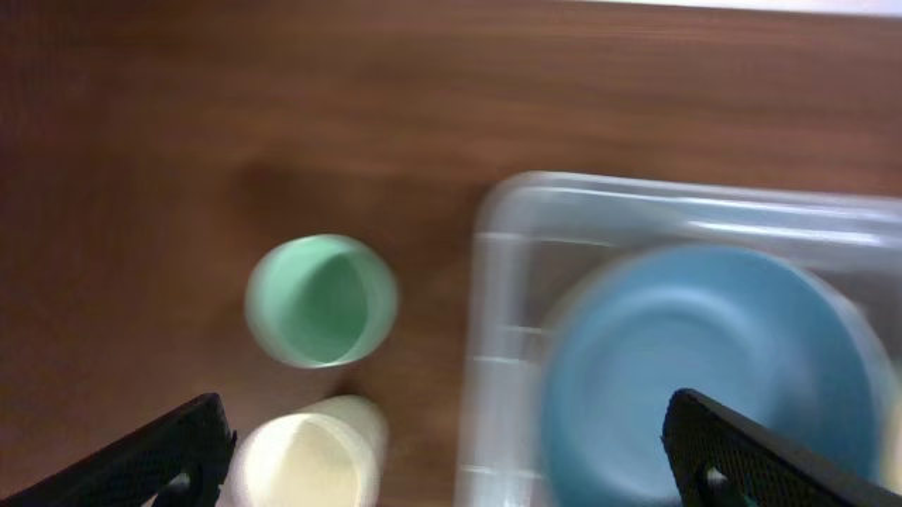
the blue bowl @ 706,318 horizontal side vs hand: right
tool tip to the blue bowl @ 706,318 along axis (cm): 18.2
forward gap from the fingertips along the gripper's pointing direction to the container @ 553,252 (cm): 23.2
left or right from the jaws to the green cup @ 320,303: left
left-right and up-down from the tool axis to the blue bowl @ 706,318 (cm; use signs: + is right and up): (+16.9, -9.9)
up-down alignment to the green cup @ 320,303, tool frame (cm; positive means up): -11.4
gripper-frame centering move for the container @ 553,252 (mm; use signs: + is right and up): (+74, -75)
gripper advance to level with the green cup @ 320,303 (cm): 22.5
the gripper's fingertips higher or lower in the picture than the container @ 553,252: lower
